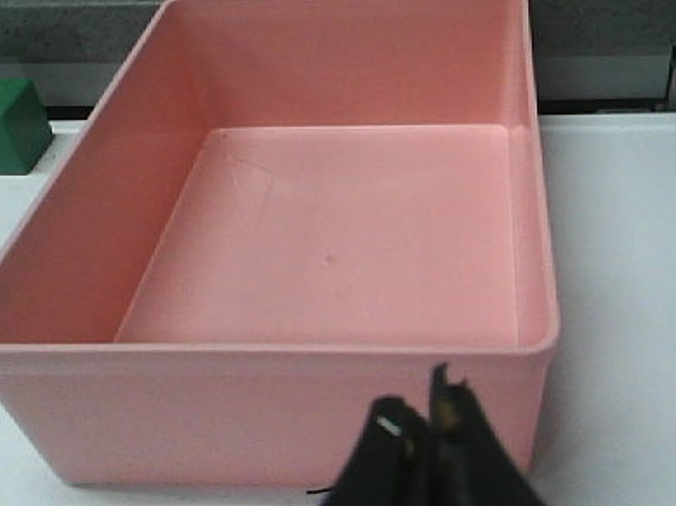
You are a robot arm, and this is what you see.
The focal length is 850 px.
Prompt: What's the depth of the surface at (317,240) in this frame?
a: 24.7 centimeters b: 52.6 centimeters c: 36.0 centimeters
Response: b: 52.6 centimeters

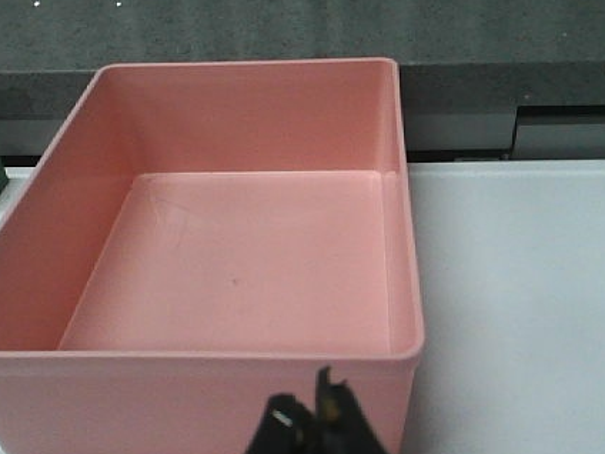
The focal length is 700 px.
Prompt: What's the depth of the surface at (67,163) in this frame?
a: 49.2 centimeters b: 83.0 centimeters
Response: a: 49.2 centimeters

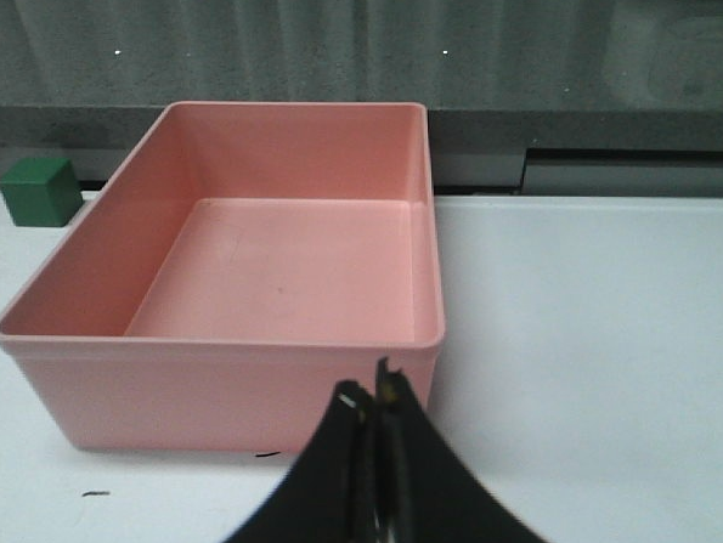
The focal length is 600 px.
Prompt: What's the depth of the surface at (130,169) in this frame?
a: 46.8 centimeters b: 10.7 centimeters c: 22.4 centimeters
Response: a: 46.8 centimeters

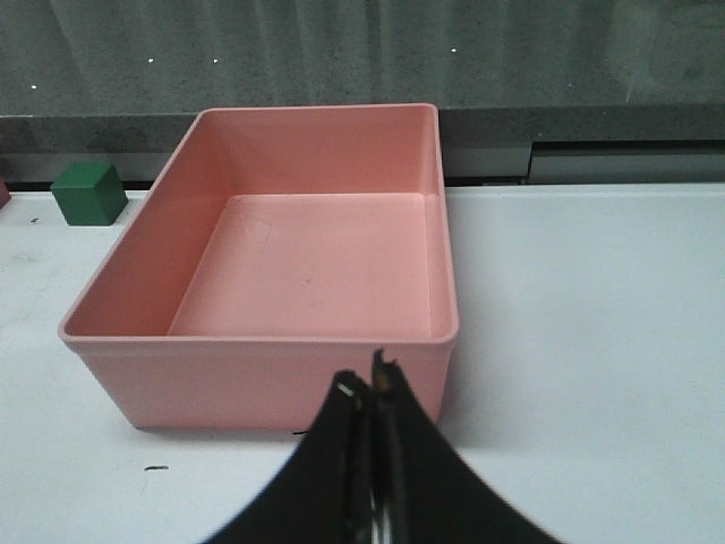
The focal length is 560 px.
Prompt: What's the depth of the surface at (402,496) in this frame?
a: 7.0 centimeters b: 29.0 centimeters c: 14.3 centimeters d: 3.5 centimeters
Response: a: 7.0 centimeters

